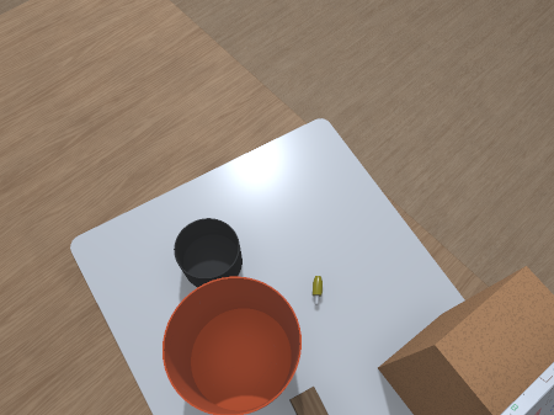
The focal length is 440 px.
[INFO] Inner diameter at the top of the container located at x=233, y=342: 4.6 inches
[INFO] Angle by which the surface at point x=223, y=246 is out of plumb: 90 degrees
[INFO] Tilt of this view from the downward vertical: 26 degrees
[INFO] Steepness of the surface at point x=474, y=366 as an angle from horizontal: 0 degrees
